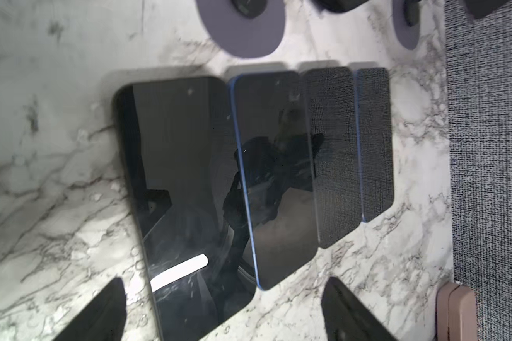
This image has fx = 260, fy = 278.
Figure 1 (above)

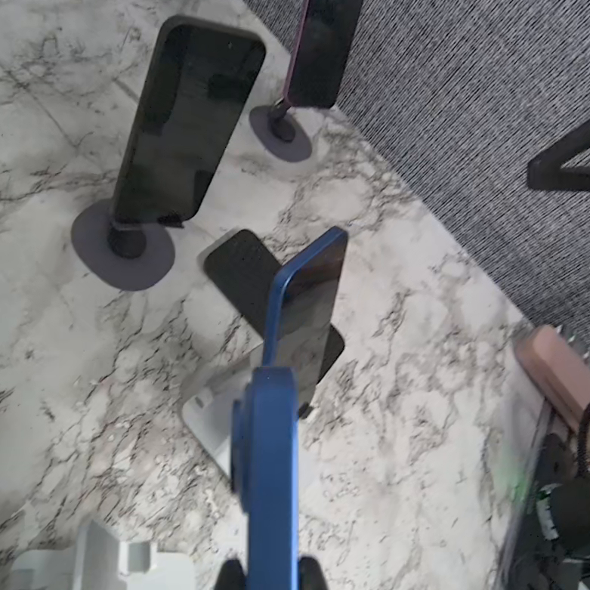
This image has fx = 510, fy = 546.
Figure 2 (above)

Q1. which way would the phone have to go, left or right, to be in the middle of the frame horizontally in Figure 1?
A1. Right

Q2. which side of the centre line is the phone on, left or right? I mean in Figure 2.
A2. Left

